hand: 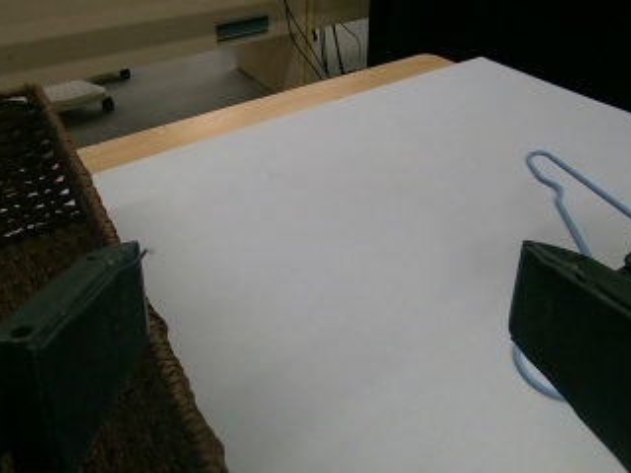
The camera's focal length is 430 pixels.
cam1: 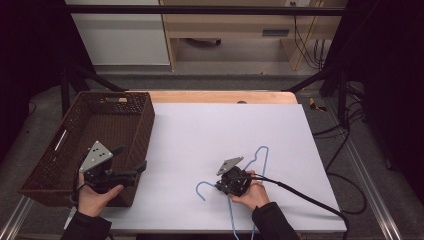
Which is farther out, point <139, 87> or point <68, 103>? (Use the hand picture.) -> point <139, 87>
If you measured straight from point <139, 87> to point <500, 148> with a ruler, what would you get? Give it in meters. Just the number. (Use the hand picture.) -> 1.84
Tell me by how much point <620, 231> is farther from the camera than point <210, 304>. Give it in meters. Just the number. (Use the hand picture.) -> 0.08
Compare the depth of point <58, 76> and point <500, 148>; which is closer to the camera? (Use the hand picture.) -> point <500, 148>
